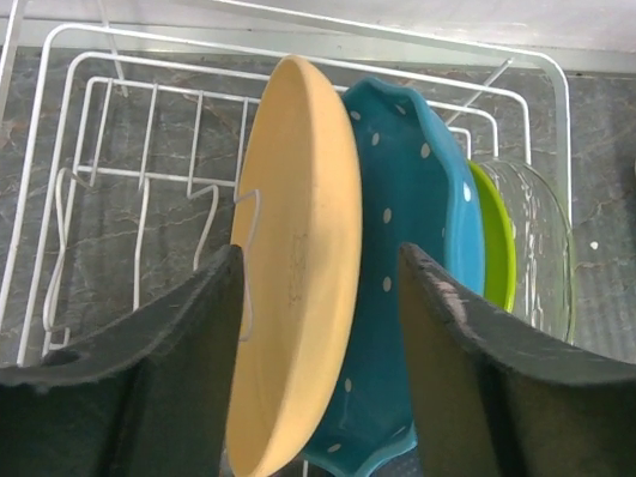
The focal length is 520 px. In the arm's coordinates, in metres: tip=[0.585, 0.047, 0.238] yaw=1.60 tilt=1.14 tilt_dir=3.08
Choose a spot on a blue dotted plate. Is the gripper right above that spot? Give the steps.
Blue dotted plate: at (421, 204)
Spot straight below the gripper: (301, 267)
Error right in the picture: about 0.054 m
Error up in the picture: about 0.029 m
Picture right, in the arm's axes = (cos(yaw), sin(yaw)) = (cos(1.60), sin(1.60)) = (-0.029, 1.000)
Picture up, in the arm's axes = (-sin(yaw), cos(yaw)) = (-1.000, -0.029)
Move = error right * picture right + error up * picture up = 0.054 * (-0.029, 1.000) + 0.029 * (-1.000, -0.029) = (-0.031, 0.053) m
New position = tip + move = (0.585, 0.047) + (-0.031, 0.053) = (0.554, 0.100) m
Distance to move = sqrt((-0.031)^2 + 0.053^2) = 0.061 m
Lined up (within 0.02 m)? 0.061 >= 0.02, so no
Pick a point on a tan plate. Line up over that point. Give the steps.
Tan plate: at (301, 342)
Spot straight below the gripper: (301, 267)
Error right in the picture: about 0.001 m
Error up in the picture: about -0.025 m
Picture right, in the arm's axes = (cos(yaw), sin(yaw)) = (cos(1.60), sin(1.60)) = (-0.029, 1.000)
Picture up, in the arm's axes = (-sin(yaw), cos(yaw)) = (-1.000, -0.029)
Move = error right * picture right + error up * picture up = 0.001 * (-0.029, 1.000) + (-0.025) * (-1.000, -0.029) = (0.025, 0.002) m
New position = tip + move = (0.585, 0.047) + (0.025, 0.002) = (0.610, 0.049) m
Distance to move = sqrt(0.025^2 + 0.002^2) = 0.025 m
Lined up before the move (within 0.02 m)? 0.025 >= 0.02, so no
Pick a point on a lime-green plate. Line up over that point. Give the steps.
Lime-green plate: at (498, 237)
Spot straight below the gripper: (301, 267)
Error right in the picture: about 0.107 m
Error up in the picture: about 0.021 m
Picture right, in the arm's axes = (cos(yaw), sin(yaw)) = (cos(1.60), sin(1.60)) = (-0.029, 1.000)
Picture up, in the arm's axes = (-sin(yaw), cos(yaw)) = (-1.000, -0.029)
Move = error right * picture right + error up * picture up = 0.107 * (-0.029, 1.000) + 0.021 * (-1.000, -0.029) = (-0.024, 0.106) m
New position = tip + move = (0.585, 0.047) + (-0.024, 0.106) = (0.561, 0.153) m
Distance to move = sqrt((-0.024)^2 + 0.106^2) = 0.109 m
Lined up before the move (within 0.02 m)? 0.109 >= 0.02, so no
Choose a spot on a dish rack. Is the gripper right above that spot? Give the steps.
Dish rack: at (76, 171)
Spot straight below the gripper: (301, 267)
Error right in the picture: about -0.125 m
Error up in the picture: about 0.081 m
Picture right, in the arm's axes = (cos(yaw), sin(yaw)) = (cos(1.60), sin(1.60)) = (-0.029, 1.000)
Picture up, in the arm's axes = (-sin(yaw), cos(yaw)) = (-1.000, -0.029)
Move = error right * picture right + error up * picture up = -0.125 * (-0.029, 1.000) + 0.081 * (-1.000, -0.029) = (-0.077, -0.127) m
New position = tip + move = (0.585, 0.047) + (-0.077, -0.127) = (0.508, -0.080) m
Distance to move = sqrt((-0.077)^2 + (-0.127)^2) = 0.149 m
Lined up (within 0.02 m)? 0.149 >= 0.02, so no
